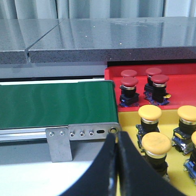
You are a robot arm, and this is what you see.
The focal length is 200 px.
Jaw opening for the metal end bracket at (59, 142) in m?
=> 0.033
